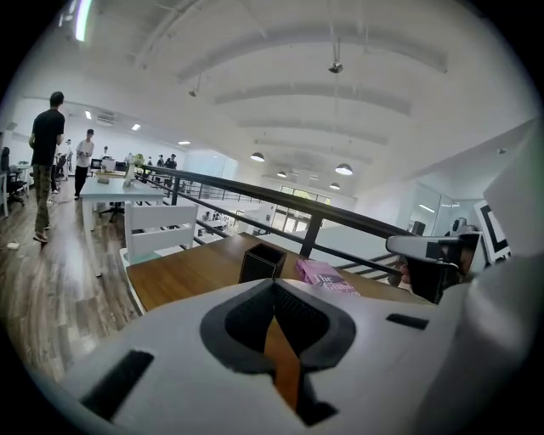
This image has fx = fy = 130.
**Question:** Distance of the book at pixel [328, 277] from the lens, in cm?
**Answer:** About 41.3 centimeters from the camera.

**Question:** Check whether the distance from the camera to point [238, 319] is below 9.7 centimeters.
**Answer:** Yes

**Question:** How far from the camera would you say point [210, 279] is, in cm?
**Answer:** I'd say 31.2 centimeters.

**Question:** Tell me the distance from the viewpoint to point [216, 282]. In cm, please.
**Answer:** About 31.0 centimeters.

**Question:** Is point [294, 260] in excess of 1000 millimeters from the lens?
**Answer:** No

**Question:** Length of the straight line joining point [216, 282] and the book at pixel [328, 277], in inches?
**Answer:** It comes to 14.6 inches.

